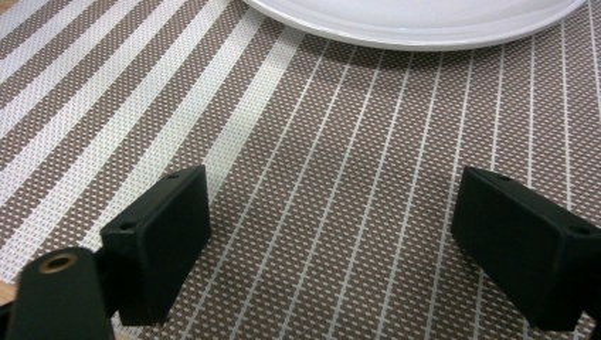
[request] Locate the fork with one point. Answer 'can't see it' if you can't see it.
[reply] can't see it
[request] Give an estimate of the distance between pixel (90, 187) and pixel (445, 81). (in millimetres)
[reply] 147
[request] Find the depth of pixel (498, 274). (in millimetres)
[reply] 72
